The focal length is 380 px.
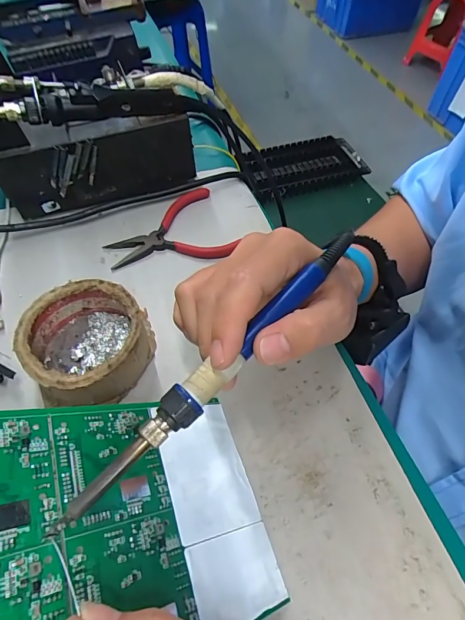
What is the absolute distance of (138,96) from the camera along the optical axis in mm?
321

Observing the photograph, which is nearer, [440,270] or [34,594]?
[34,594]

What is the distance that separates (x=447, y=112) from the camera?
1754mm

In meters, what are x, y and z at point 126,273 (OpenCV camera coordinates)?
(-0.096, -0.034, 0.346)

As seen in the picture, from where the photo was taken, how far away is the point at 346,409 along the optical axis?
11.08 inches

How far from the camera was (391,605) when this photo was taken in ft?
0.715

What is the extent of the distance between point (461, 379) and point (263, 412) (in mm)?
169

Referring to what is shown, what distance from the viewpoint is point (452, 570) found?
228mm

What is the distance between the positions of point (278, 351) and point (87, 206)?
28.3 cm

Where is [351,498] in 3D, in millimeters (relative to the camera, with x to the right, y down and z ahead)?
(78, 124, 248)

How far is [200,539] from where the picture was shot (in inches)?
8.20

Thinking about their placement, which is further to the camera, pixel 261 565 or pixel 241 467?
pixel 241 467

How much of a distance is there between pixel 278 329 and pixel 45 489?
135mm

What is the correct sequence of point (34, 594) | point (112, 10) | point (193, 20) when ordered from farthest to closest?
point (193, 20) → point (112, 10) → point (34, 594)

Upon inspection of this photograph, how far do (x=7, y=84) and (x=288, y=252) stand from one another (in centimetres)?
26.2

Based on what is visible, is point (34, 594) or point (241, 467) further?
point (241, 467)

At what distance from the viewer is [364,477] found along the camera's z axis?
0.837 feet

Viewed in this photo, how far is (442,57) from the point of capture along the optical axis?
88.63 inches

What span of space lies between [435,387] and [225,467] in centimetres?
20.7

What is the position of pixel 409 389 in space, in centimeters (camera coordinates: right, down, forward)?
(17.0, 7.7, 36.5)

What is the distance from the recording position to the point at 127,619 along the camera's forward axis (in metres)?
0.144

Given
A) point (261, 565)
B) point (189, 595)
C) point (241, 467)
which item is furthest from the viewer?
point (241, 467)

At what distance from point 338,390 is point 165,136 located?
0.277 m
